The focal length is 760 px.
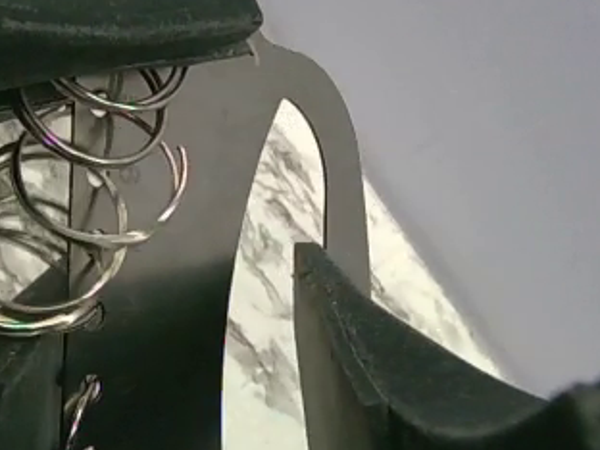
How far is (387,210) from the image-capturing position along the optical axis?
0.666 metres

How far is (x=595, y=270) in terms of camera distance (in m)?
0.607

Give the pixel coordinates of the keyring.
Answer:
(116,239)

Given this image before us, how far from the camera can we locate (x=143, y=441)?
0.122 metres

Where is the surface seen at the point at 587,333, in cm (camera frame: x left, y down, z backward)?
(-22.7, 8.5, -62.8)

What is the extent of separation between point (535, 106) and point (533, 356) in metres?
0.212

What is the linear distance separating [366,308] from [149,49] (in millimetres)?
46

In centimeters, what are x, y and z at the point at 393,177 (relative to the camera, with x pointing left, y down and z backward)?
(-8.0, -4.2, -66.8)

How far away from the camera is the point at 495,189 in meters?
0.626

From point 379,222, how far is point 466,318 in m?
0.111

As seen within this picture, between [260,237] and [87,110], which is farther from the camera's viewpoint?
[260,237]

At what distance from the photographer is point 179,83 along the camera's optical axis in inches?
4.55

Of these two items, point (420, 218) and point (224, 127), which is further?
point (420, 218)

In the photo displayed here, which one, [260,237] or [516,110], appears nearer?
[260,237]

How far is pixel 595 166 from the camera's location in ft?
1.905

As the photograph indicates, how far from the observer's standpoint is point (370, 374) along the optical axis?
8.4 cm

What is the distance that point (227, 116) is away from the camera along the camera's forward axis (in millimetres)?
127

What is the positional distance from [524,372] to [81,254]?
1.994 feet
